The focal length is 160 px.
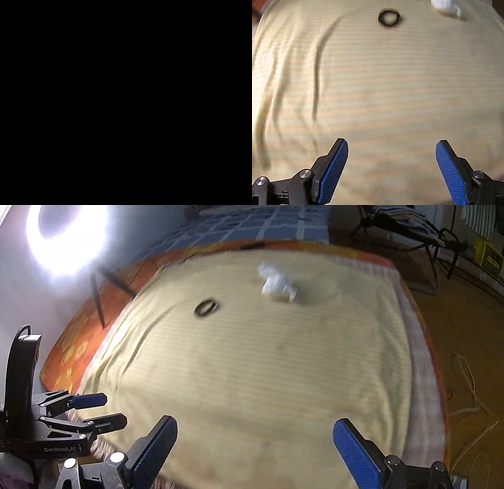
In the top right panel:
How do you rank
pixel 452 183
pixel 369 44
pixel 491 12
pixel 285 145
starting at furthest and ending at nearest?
pixel 491 12 > pixel 369 44 > pixel 285 145 > pixel 452 183

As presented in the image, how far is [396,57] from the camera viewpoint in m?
0.208

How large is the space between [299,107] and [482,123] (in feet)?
0.761

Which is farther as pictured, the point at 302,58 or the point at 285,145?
the point at 302,58

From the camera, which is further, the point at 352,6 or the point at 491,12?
the point at 491,12

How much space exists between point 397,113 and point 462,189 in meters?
0.122

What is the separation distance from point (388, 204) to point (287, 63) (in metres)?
0.207

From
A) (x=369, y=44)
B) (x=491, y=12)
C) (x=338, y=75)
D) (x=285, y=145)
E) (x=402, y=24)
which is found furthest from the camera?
(x=491, y=12)

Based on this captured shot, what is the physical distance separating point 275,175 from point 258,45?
199 millimetres

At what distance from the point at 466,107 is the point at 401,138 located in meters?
0.098

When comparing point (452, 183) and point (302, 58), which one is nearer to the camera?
point (452, 183)

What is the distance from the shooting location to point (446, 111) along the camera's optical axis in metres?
0.186

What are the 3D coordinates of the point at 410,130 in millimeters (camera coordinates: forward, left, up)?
(173, -36, -31)

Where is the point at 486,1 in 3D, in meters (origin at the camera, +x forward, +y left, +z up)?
(0.354, -0.340, 0.327)

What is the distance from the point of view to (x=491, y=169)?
0.161 meters

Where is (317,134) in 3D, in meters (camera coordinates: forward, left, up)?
(0.161, 0.065, -0.033)

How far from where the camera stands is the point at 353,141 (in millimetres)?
163

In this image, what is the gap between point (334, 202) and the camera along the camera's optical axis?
0.451 ft

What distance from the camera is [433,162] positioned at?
0.529 ft

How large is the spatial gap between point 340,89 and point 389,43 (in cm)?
9.7

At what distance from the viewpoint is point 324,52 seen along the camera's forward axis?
0.199 m

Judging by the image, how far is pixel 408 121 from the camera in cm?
17.7

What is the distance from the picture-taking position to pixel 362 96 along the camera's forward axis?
18.3cm
